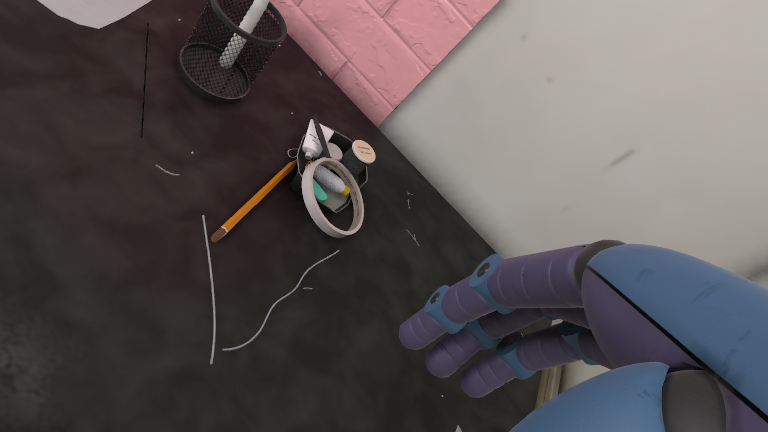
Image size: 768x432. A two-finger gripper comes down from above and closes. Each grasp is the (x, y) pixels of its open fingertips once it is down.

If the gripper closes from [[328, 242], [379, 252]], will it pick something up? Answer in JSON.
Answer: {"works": false, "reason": "finger_hits_object"}

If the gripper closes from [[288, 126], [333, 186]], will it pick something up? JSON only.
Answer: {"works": false, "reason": "slips"}

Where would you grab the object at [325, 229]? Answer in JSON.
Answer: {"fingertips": [[304, 127], [317, 187]]}

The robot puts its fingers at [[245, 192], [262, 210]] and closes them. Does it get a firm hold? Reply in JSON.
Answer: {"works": true}

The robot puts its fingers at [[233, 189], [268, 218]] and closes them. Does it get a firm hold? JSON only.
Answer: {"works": true}

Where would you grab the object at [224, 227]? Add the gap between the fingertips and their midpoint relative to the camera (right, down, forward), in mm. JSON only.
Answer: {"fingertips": [[246, 187], [268, 207]], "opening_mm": 30, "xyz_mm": [-130, -19, 522]}

